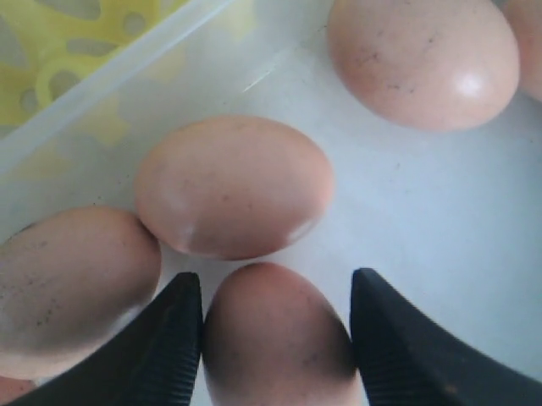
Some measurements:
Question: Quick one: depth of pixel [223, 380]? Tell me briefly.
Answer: Maybe 0.100 m.

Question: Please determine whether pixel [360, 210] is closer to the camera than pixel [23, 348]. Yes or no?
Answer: No.

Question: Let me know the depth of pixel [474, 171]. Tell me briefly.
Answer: Roughly 0.149 m.

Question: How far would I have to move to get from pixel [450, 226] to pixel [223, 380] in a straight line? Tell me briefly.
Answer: Estimated: 0.095 m.

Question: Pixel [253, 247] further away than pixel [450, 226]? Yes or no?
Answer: No.

